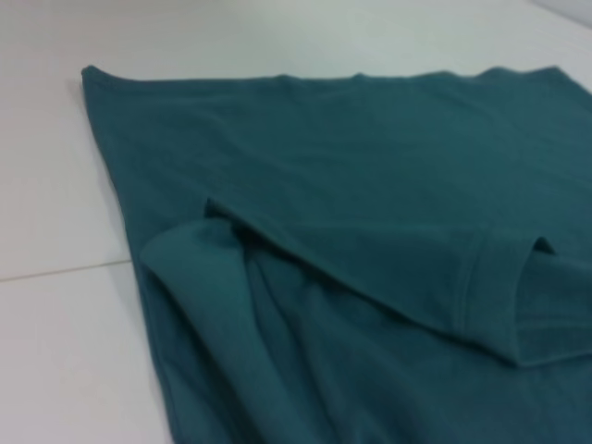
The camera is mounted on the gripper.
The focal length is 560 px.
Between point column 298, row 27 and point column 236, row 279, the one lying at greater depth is point column 298, row 27.
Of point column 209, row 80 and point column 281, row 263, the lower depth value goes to point column 281, row 263.
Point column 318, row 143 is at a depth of seventeen inches.
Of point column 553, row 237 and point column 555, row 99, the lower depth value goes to point column 553, row 237.
